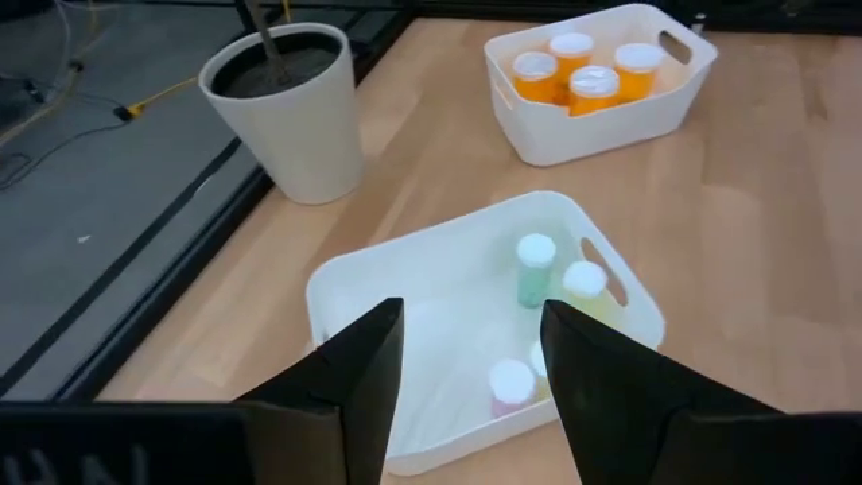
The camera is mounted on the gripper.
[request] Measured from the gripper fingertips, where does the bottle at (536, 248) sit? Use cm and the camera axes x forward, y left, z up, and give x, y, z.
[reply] 20.1, -6.2, 1.8
